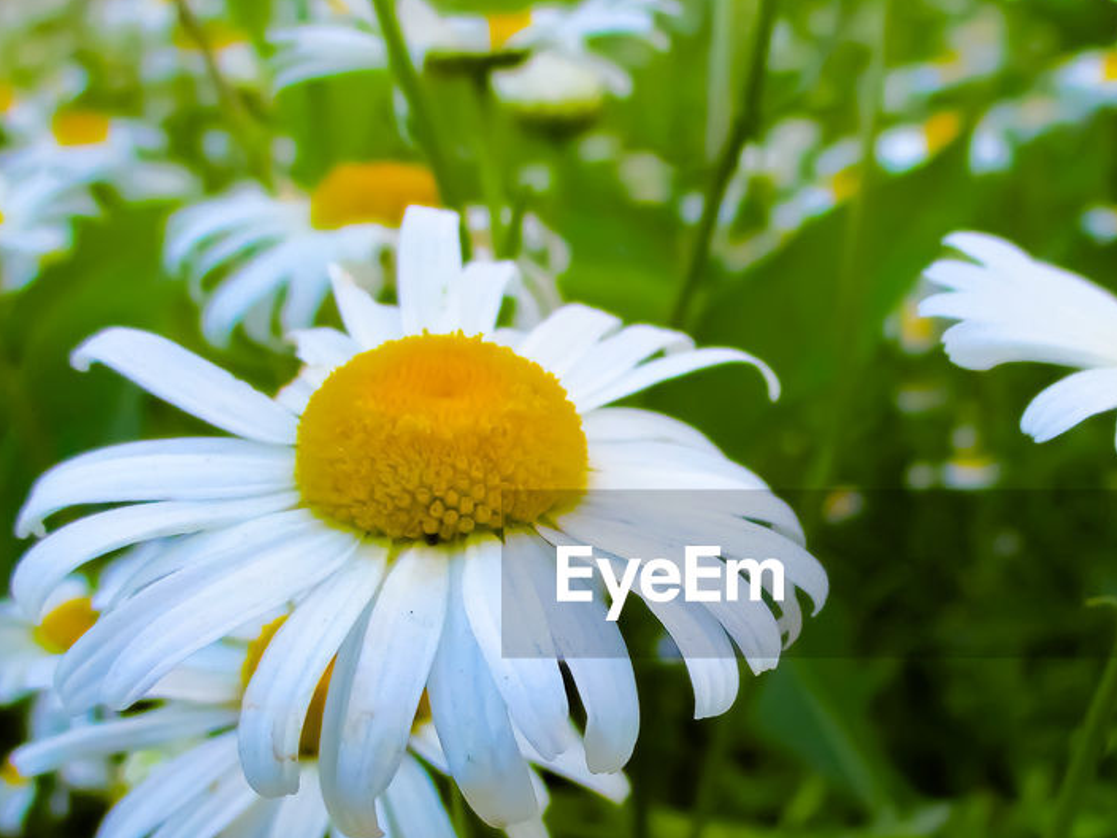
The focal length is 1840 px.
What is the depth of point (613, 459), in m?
0.14
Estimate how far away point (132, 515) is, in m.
0.13
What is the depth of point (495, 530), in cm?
12.7
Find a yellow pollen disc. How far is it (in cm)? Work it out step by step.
Location: (438, 442)
Edges: (299, 443), (586, 440)
Size in pixels = √((586 - 299)² + (443 - 440)²) = 287 px
Real size ≈ 2.0 cm
Distance = focal length · real size / size in pixels = 1840 · 2.0 / 287 = 12.8 cm
